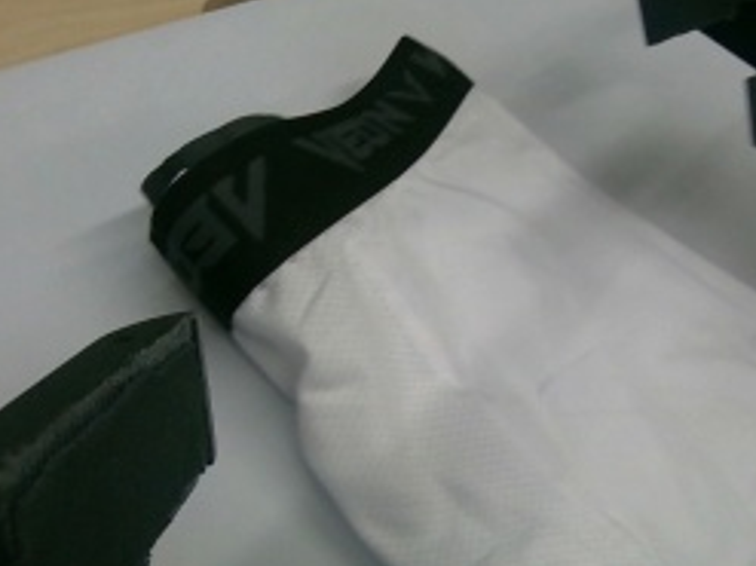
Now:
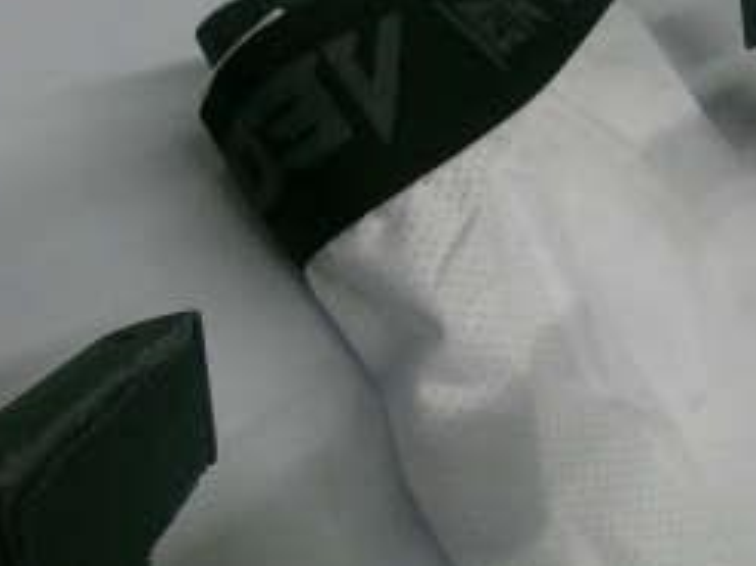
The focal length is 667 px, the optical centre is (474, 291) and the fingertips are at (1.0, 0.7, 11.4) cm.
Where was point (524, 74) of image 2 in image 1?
[382, 169]
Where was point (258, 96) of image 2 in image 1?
[176, 225]
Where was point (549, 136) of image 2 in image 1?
[407, 208]
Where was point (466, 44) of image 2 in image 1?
[322, 162]
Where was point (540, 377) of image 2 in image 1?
[400, 380]
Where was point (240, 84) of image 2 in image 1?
[166, 219]
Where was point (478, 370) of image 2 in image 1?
[338, 379]
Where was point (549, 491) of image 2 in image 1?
[411, 455]
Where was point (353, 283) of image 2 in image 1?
[256, 334]
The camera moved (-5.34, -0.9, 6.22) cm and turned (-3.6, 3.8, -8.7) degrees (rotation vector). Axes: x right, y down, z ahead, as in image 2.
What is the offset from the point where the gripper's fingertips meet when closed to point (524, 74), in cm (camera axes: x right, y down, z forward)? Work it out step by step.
Same point in image 1: (382, 169)
Lens distortion: small
Corrected for the turn = (382, 169) rotated by (3.6, -3.8, 8.7) degrees = (358, 107)
Shift in x = 358 - 524 = -166 px
Pixels from centre = 358 - 474 = -116 px
Depth = (focal length * move right - pixels from centre * move ahead) / shift = (667 * (-5.34) - (-116) * 6.22) / (-166) = (-3561.78 - (-721.52)) / (-166) = -2840.26 / (-166) = 17.1 cm
Right of the camera = (x - centre x) * depth / focal length = (524 - 474) * 17.1 / 667 = 1.3 cm
Down from the camera = (y - centre y) * depth / focal length = (74 - 291) * 17.1 / 667 = -5.6 cm
From the fingertips = (right, down, depth) - fingertips = (1.3, -5.6, 17.1) - (1.0, 0.7, 11.4) = (0.3, -6.3, 5.7) cm
Between the fingers? no
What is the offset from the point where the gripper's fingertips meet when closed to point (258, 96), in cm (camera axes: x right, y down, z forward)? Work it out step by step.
Same point in image 1: (176, 225)
Lens distortion: small
Corrected for the turn = (176, 225) rotated by (3.6, -3.8, 8.7) degrees = (135, 130)
Shift in x = 135 - 258 = -123 px
Pixels from centre = 135 - 474 = -339 px
Depth = (focal length * move right - pixels from centre * move ahead) / shift = (667 * (-5.34) - (-339) * 6.22) / (-123) = (-3561.78 - (-2108.58)) / (-123) = -1453.2 / (-123) = 11.8 cm
Right of the camera = (x - centre x) * depth / focal length = (258 - 474) * 11.8 / 667 = -3.8 cm
Down from the camera = (y - centre y) * depth / focal length = (96 - 291) * 11.8 / 667 = -3.4 cm
From the fingertips = (right, down, depth) - fingertips = (-3.8, -3.4, 11.8) - (1.0, 0.7, 11.4) = (-4.8, -4.1, 0.4) cm
Between the fingers? no
